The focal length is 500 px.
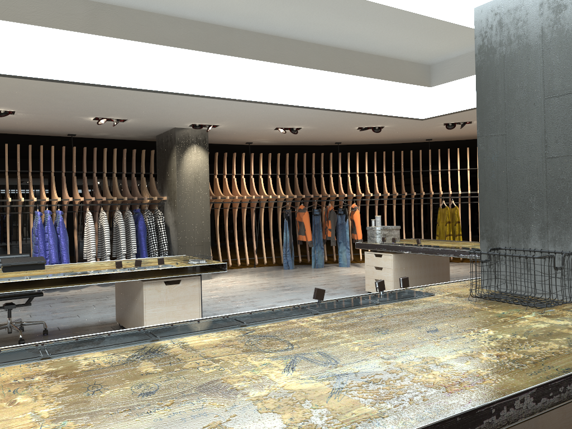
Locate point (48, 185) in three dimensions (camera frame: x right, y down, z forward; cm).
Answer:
(-725, -62, 1514)

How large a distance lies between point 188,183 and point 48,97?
307cm

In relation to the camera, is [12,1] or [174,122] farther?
[174,122]

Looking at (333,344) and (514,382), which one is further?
(333,344)

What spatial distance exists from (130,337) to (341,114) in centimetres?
646

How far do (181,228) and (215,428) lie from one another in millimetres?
7853

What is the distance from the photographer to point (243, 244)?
60.1 ft

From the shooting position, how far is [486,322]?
7.37 feet

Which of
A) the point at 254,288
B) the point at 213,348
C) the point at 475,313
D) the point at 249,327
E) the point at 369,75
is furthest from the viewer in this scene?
the point at 254,288

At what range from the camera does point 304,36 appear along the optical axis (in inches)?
169

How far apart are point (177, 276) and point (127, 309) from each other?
73 centimetres

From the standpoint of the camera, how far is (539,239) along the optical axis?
2825 millimetres

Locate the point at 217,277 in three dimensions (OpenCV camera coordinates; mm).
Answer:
(-1313, 1358, 9430)

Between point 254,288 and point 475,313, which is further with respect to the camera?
point 254,288

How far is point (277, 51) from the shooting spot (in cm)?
427

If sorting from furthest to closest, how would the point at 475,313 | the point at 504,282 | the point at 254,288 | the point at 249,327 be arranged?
the point at 254,288 > the point at 504,282 > the point at 475,313 > the point at 249,327

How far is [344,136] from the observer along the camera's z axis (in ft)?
34.3

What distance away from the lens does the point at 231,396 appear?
1.43 metres

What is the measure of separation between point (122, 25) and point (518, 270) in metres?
3.13

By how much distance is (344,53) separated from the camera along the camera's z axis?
4660 mm

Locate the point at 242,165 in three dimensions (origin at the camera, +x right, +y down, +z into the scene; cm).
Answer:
(-96, -89, 1089)

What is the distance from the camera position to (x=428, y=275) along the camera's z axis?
7.02 metres

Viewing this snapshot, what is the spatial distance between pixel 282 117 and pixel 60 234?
13.5 ft
